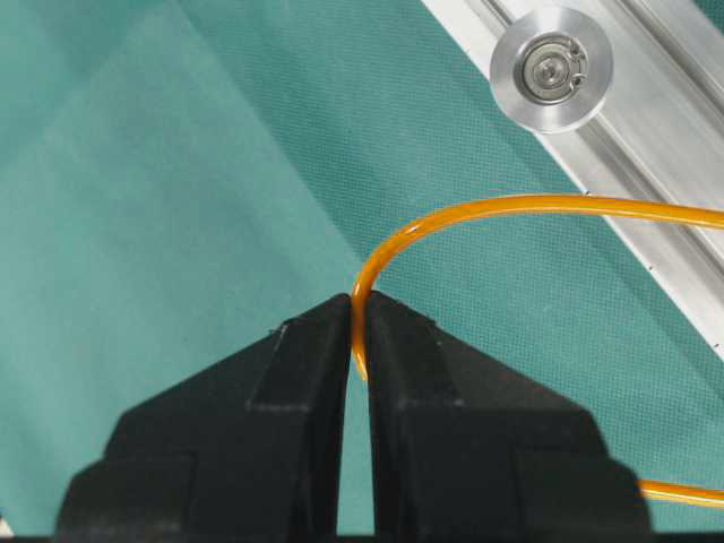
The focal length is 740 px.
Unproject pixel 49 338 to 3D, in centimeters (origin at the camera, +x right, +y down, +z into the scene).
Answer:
(-14.6, 2.7, 34.7)

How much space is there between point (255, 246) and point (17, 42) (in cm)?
14.8

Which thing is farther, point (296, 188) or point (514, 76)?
point (296, 188)

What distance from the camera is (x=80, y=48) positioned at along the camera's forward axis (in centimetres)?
32.0

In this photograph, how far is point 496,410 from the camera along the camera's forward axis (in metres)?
0.08

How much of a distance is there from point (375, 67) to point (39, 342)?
20.6 cm

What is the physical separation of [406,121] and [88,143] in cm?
14.6

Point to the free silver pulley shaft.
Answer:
(551,70)

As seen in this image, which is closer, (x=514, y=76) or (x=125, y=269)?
(x=514, y=76)

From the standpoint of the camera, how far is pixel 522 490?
0.07m

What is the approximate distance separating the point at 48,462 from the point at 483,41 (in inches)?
11.00

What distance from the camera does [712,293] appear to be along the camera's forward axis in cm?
22.2

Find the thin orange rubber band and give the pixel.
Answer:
(474,214)

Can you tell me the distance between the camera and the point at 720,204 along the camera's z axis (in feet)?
0.72

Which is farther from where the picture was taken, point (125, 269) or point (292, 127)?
point (125, 269)

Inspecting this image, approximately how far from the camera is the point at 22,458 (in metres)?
0.36

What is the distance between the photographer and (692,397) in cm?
25.2

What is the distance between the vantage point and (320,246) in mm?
293

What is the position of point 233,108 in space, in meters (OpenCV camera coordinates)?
(-0.050, -0.071, 0.299)
